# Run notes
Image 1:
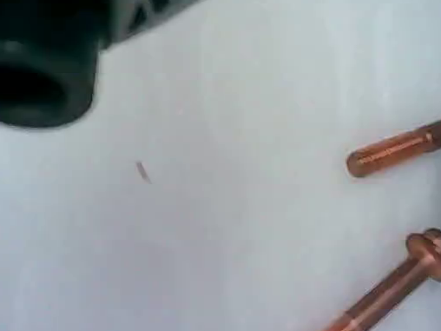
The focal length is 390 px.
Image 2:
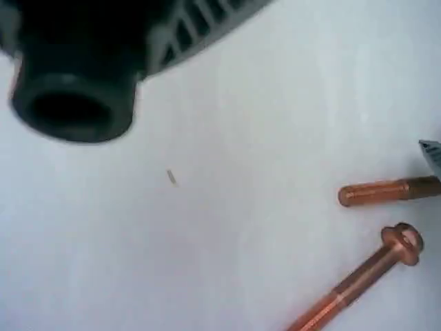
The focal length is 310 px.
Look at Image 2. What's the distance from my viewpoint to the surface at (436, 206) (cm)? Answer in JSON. {"result_cm": 22.3}
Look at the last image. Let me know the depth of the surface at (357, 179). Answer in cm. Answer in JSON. {"result_cm": 23.8}
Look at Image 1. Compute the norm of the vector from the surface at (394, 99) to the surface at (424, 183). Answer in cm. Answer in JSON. {"result_cm": 5.1}
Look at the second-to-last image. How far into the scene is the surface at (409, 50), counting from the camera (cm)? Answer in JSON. {"result_cm": 23.7}
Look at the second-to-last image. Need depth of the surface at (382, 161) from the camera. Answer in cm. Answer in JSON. {"result_cm": 22.8}
